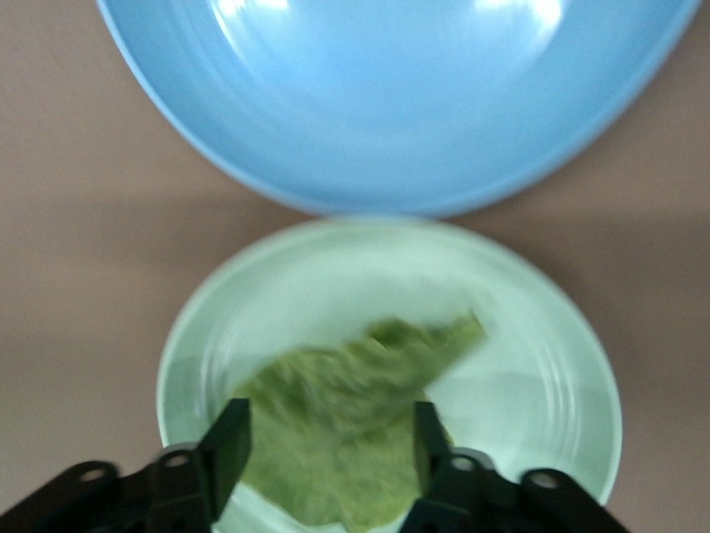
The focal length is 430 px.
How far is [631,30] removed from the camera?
0.452 ft

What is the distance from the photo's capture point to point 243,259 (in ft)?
0.56

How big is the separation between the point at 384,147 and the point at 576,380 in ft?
0.41

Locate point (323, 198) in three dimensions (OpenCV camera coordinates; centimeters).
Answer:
(-1.3, -2.7, 16.0)

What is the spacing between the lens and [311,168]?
159mm

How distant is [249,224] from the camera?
0.602ft

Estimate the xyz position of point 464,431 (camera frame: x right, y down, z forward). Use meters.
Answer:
(0.049, 0.075, 0.200)

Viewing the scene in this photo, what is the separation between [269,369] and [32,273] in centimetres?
12.4

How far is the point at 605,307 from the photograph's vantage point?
17.6cm

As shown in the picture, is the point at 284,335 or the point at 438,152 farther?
the point at 284,335

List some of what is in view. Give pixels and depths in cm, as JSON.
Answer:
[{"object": "dark green lettuce", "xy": [355, 383], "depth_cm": 18.7}, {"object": "mint plate", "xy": [555, 366], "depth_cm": 18.2}]

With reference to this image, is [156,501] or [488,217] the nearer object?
[156,501]

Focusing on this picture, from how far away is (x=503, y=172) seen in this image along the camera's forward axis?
151mm

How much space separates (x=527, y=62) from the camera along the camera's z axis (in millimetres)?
149

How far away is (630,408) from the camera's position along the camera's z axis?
189mm

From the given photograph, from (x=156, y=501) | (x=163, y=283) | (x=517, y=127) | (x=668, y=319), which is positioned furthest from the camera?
(x=163, y=283)

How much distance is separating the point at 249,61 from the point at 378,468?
7.00 inches

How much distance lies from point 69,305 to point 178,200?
8.3 cm
